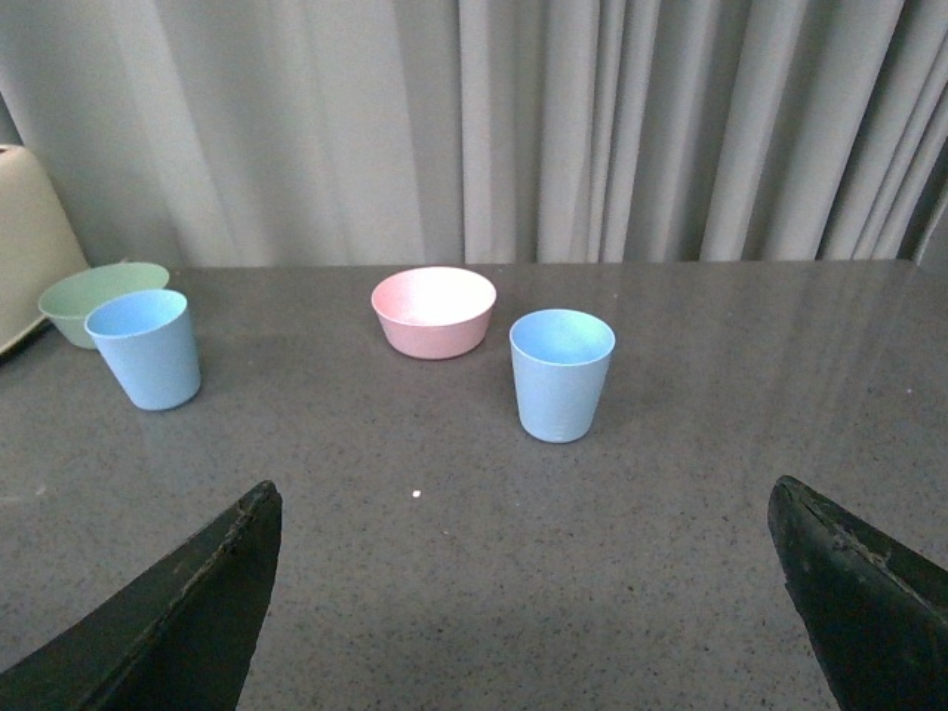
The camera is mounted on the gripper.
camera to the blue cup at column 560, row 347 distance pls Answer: Roughly 0.47m.
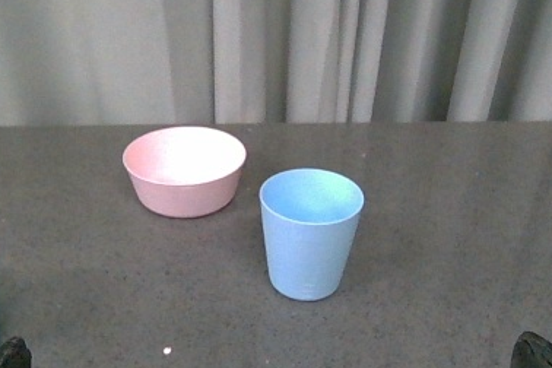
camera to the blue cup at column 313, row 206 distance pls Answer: Roughly 0.47m.
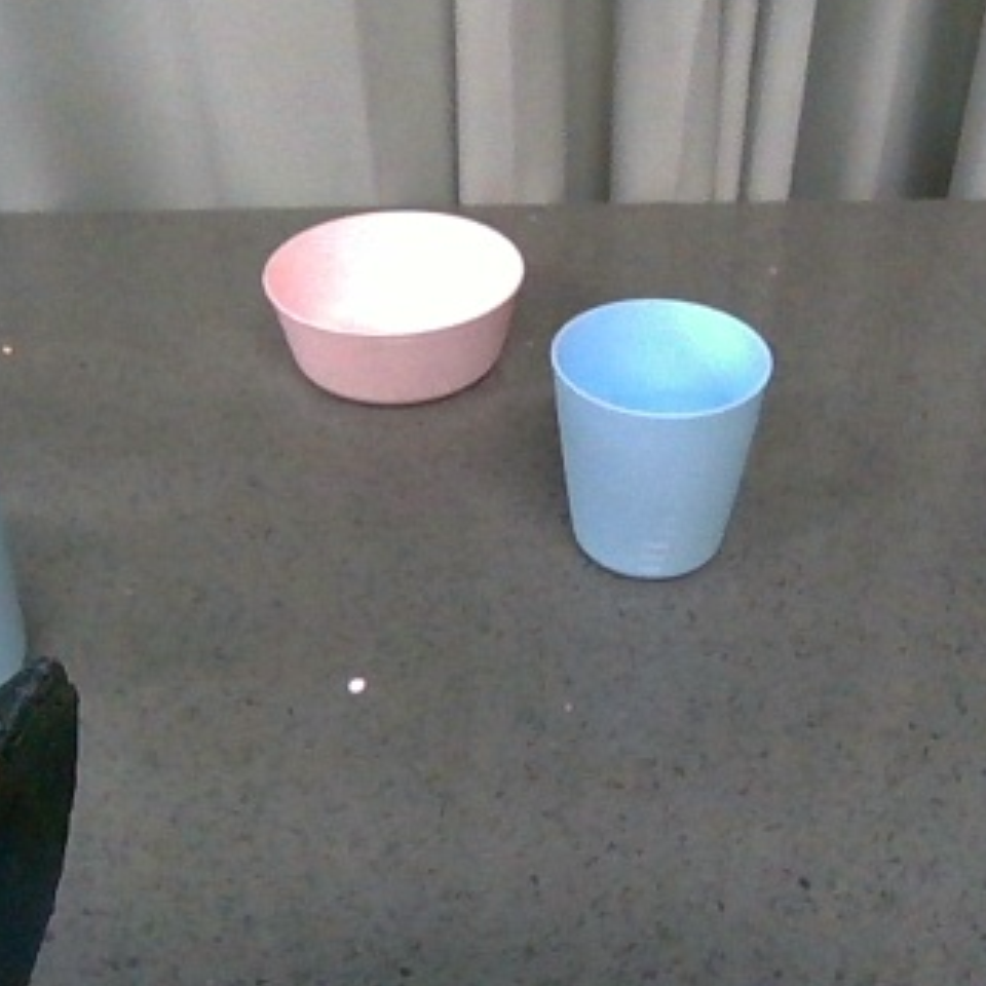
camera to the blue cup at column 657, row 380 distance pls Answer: Roughly 0.47m.
